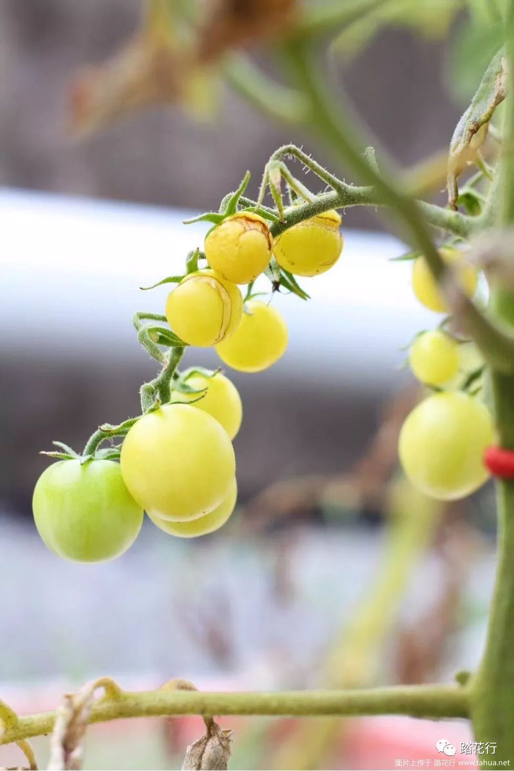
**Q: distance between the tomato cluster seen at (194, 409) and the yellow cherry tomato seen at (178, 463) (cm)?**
1.4 cm.

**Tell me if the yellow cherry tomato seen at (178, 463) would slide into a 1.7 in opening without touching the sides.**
Yes.

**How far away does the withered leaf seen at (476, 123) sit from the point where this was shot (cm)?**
26.5 cm.

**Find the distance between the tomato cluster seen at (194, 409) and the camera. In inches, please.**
10.4 in.

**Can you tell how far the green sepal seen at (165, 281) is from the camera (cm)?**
26.0 cm.

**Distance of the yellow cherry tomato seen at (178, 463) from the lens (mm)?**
258 mm.

